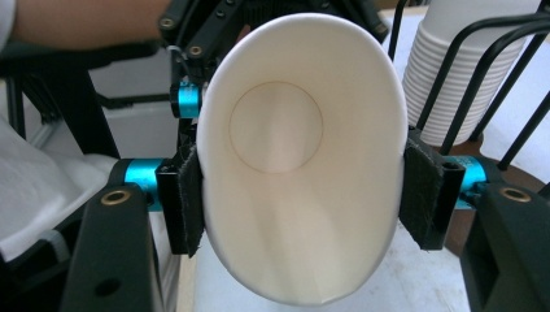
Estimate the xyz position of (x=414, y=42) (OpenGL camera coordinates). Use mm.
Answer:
(119, 97, -239)

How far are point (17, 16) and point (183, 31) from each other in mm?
261

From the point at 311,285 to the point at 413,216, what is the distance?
4.0 centimetres

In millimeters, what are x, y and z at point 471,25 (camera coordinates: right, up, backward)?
(128, 85, -182)

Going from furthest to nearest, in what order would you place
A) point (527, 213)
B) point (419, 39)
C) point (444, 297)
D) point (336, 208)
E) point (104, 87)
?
point (104, 87)
point (419, 39)
point (444, 297)
point (336, 208)
point (527, 213)

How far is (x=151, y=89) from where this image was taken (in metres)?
1.55

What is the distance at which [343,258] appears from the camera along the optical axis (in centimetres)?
9.9

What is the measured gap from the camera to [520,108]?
12.30 inches

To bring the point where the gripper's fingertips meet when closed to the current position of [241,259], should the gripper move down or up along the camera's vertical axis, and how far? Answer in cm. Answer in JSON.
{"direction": "down", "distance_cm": 2.7}

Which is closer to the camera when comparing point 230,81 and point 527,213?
point 527,213

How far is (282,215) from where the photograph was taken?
0.12m

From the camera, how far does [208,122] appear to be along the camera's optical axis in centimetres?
8.5

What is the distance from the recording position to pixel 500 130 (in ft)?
0.95

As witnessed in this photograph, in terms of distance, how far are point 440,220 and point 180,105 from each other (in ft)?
0.37

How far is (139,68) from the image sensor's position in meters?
1.72

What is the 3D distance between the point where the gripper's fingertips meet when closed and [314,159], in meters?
0.05

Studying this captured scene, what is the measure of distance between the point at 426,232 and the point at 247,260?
0.06 meters

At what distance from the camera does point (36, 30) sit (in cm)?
29.0

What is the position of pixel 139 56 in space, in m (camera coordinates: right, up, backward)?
(-0.181, 0.132, -0.375)

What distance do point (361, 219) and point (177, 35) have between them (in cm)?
12.0

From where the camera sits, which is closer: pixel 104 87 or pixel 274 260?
pixel 274 260

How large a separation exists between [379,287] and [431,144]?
0.489 feet

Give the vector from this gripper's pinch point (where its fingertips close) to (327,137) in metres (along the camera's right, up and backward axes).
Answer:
(0.019, 0.016, -0.035)

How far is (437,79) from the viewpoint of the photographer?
0.21 meters

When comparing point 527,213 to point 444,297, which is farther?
point 444,297

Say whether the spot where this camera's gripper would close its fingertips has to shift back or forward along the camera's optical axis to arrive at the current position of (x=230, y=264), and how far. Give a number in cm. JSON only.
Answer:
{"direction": "back", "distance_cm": 2.5}

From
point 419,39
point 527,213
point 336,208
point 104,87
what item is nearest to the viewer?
point 527,213
